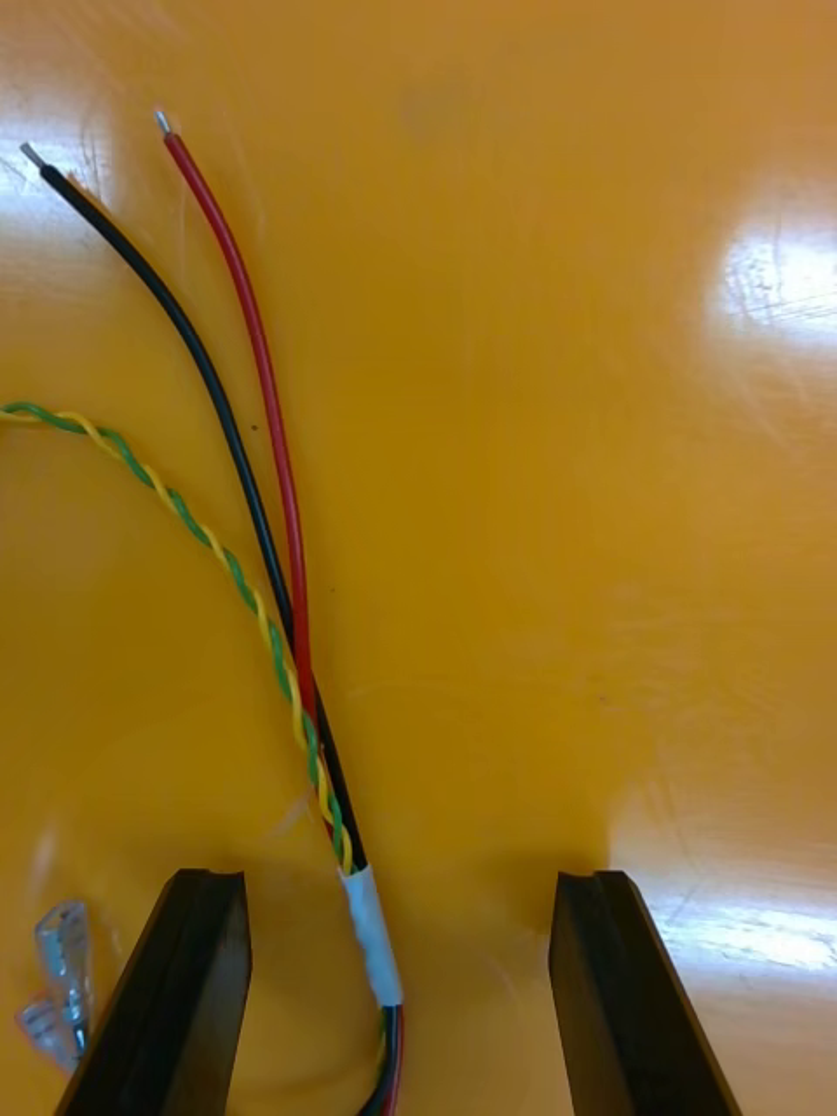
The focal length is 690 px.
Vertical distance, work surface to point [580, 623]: 0.000 meters.
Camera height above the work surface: 0.093 meters.
